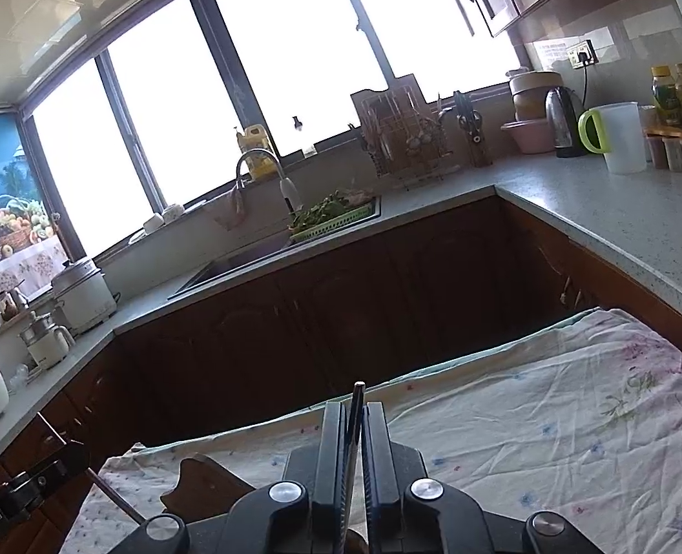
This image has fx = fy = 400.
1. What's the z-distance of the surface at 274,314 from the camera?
1.260 m.
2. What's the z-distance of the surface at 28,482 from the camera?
0.129 m.
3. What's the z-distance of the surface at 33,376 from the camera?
1.197 m.
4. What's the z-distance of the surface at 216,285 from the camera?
1.241 m.
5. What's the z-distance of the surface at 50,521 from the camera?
0.755 m.
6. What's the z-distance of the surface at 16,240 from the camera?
1.617 m.
